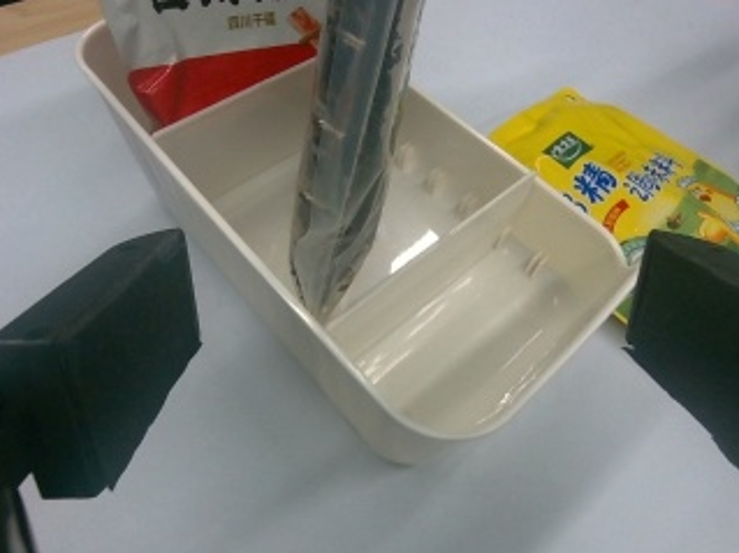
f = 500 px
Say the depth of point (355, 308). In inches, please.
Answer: 8 inches
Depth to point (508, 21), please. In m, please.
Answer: 0.40 meters
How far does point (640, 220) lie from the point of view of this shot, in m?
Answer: 0.27 meters
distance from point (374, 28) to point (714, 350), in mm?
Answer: 99 millimeters
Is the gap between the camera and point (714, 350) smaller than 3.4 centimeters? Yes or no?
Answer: No
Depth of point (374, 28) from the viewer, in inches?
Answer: 5 inches
